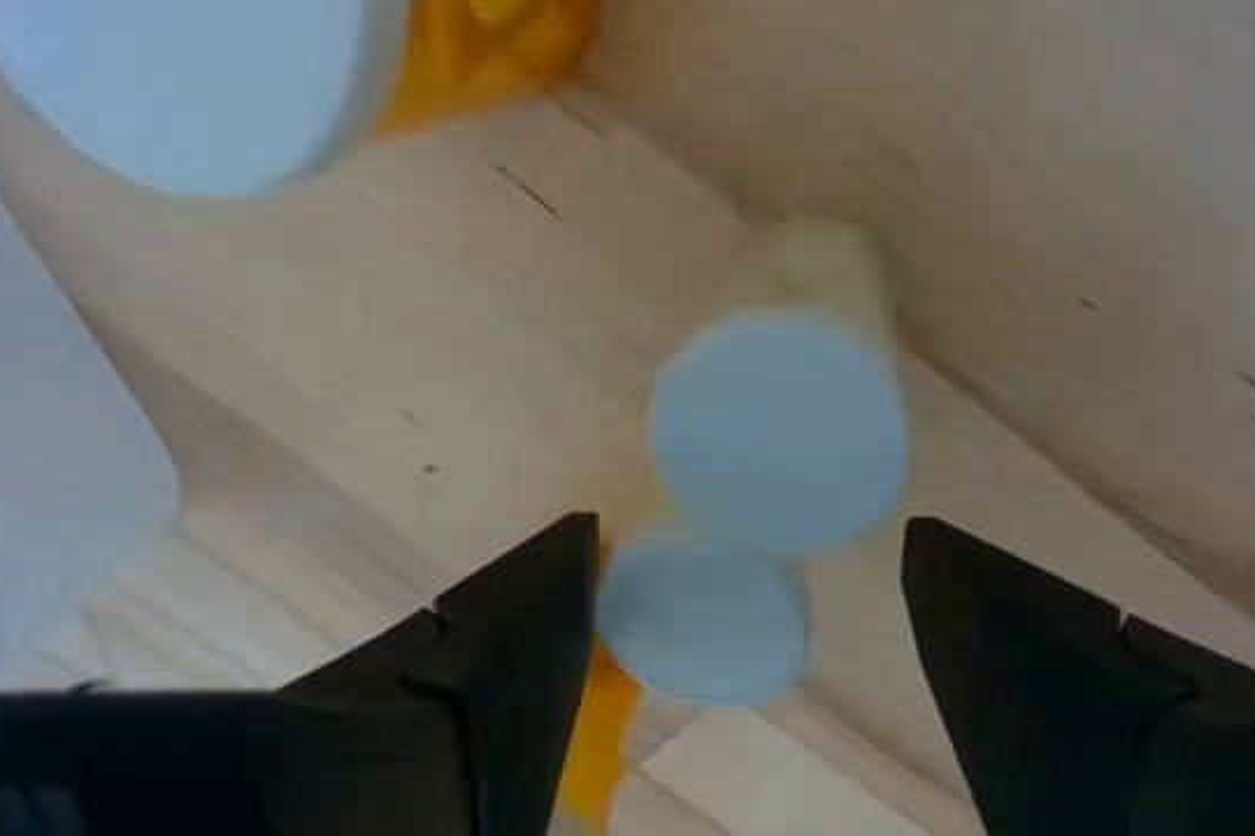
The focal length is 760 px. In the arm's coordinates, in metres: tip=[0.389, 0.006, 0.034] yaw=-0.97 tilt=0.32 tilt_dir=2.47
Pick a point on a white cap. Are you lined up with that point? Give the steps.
White cap: pixel (214, 94)
Going straight down, the gripper lands at: (768, 556)
Gap right in the image ≈ -0.053 m
Gap up in the image ≈ 0.063 m
Image right, in the arm's axes = (cos(yaw), sin(yaw)) = (cos(-0.97), sin(-0.97)) = (0.565, -0.825)
Image up, in the arm's axes = (-sin(yaw), cos(yaw)) = (0.825, 0.565)
Move = gap right * image right + gap up * image up = -0.053 * (0.565, -0.825) + 0.063 * (0.825, 0.565) = (0.022, 0.079) m
New position = tip + move = (0.389, 0.006) + (0.022, 0.079) = (0.411, 0.085) m
Length of the move = sqrt(0.022^2 + 0.079^2) = 0.082 m
Lined up (within 0.02 m)? 0.082 >= 0.02, so no
